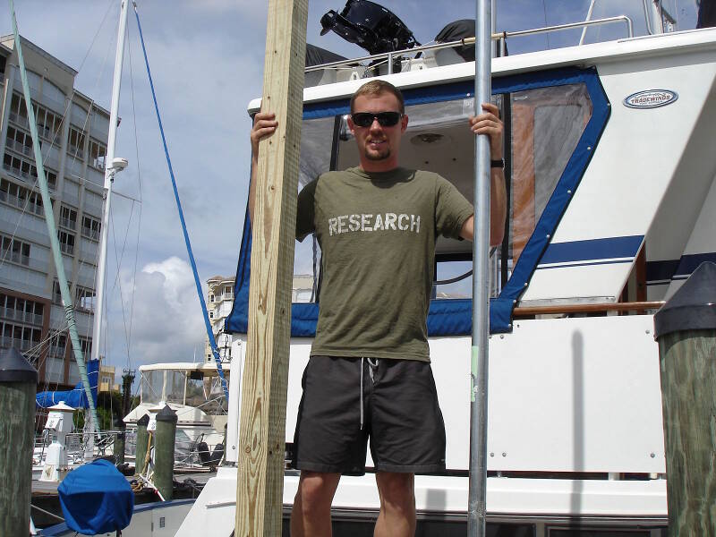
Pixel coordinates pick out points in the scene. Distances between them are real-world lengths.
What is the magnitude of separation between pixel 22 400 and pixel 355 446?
1868 millimetres

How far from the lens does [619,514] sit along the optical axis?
12.0 ft

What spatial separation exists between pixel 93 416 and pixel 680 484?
15.7 meters

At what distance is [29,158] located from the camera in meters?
49.3

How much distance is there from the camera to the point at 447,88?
4.66 meters

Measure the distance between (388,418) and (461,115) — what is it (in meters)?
2.59

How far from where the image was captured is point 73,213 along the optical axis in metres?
52.5

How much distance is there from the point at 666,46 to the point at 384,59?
222 cm

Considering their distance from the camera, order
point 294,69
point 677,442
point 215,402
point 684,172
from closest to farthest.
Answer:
point 677,442 → point 294,69 → point 684,172 → point 215,402

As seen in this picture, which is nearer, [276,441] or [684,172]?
[276,441]

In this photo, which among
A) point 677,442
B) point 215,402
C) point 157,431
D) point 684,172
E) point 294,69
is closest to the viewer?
point 677,442

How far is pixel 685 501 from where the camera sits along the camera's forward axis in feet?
6.97

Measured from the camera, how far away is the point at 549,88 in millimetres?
4457

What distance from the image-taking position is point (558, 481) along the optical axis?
3.81 m

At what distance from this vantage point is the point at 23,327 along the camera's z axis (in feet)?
154

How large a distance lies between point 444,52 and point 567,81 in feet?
4.11

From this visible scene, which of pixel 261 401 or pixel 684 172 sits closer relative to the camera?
pixel 261 401

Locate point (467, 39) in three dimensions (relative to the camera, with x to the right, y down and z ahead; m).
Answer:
(0.73, -1.53, 4.86)

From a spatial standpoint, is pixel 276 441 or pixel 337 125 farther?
pixel 337 125

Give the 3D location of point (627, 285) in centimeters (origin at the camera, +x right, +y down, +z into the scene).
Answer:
(193, 12, 521)

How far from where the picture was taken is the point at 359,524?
4.00m

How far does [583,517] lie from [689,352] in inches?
73.5

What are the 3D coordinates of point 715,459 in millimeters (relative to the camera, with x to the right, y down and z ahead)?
(1028, 549, 2094)
